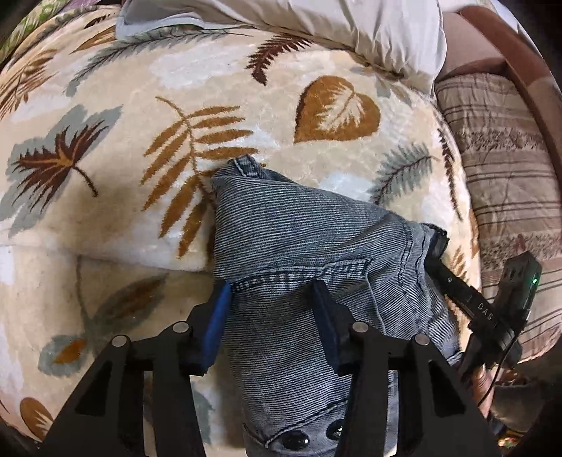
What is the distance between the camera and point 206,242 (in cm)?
14.4

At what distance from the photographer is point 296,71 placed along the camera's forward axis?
0.711ft

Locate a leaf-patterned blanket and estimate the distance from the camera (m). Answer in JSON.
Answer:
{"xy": [123, 116], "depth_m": 0.141}

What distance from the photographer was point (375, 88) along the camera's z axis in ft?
0.90

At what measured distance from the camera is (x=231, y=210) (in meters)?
0.12

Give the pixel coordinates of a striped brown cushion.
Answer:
[502,169]

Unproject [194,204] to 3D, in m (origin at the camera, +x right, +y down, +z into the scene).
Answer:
(-0.055, -0.018, 0.148)

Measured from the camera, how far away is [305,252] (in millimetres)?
118

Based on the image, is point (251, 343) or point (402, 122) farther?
point (402, 122)

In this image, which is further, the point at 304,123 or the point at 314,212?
the point at 304,123

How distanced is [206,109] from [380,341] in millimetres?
209

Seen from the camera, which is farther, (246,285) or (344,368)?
(246,285)

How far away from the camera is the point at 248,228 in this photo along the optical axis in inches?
4.60

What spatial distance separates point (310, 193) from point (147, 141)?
0.445 ft

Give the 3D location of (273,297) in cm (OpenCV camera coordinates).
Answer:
(0.2, 3.7, 11.4)

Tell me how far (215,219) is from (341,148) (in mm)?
151

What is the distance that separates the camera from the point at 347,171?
20.5 centimetres

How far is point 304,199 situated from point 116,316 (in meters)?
0.15

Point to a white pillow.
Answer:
(315, 24)

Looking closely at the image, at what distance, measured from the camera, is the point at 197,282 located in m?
0.14
